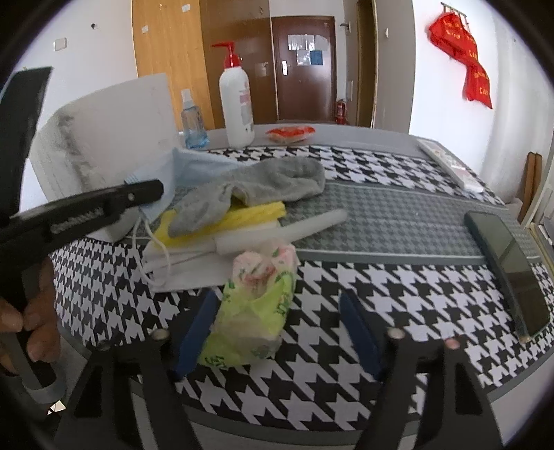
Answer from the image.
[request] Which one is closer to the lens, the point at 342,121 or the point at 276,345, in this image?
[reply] the point at 276,345
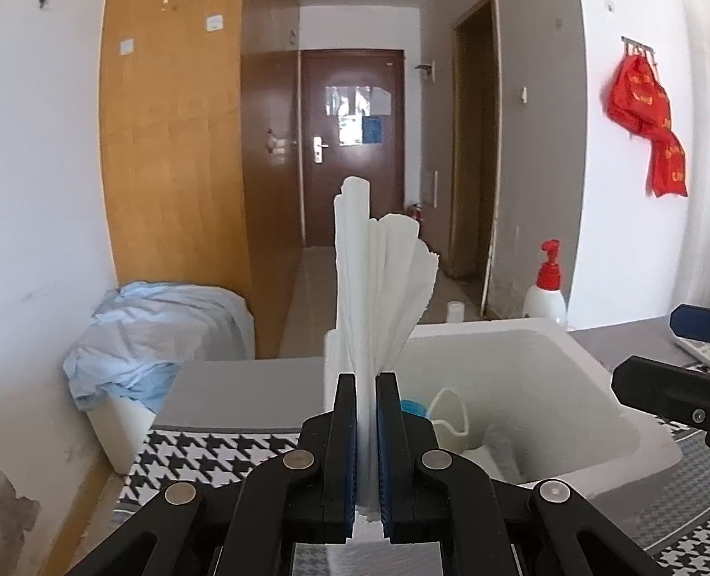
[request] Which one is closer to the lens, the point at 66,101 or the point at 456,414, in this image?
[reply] the point at 456,414
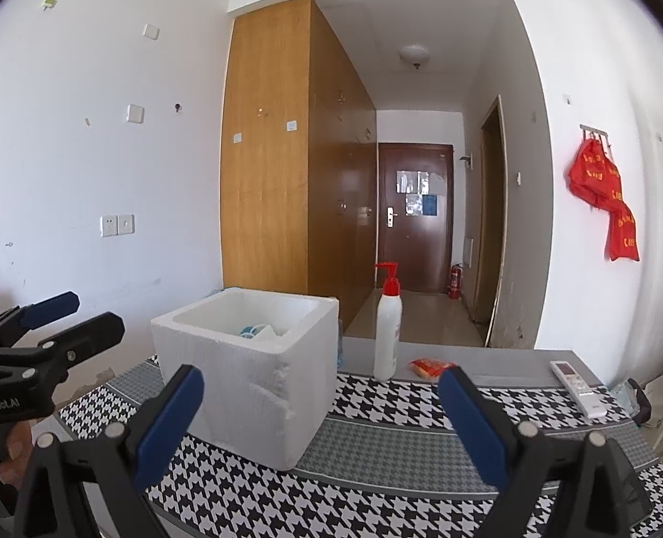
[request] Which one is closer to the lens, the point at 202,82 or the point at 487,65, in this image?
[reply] the point at 202,82
